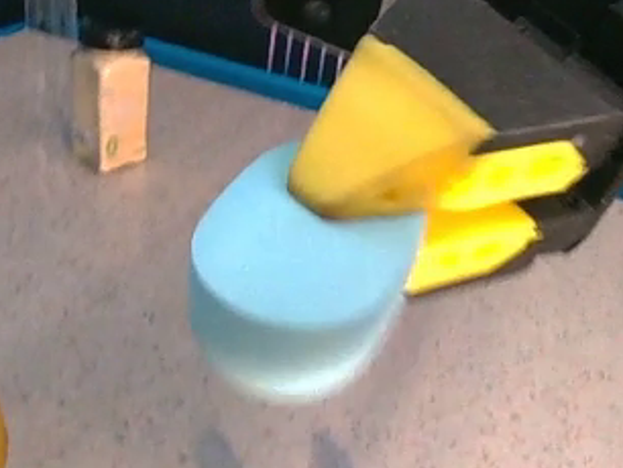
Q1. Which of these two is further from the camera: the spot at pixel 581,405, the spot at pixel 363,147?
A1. The spot at pixel 581,405.

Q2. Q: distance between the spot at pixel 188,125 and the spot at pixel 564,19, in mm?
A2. About 509mm.

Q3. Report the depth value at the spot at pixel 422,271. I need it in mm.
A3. About 190mm.

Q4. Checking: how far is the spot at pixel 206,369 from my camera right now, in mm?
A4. About 432mm.

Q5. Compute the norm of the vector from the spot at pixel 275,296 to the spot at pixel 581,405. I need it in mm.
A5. About 340mm.

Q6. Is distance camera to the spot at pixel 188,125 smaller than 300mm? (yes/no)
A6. No.

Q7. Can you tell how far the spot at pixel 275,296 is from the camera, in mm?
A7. About 143mm.

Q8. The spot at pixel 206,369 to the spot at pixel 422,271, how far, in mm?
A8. About 262mm.

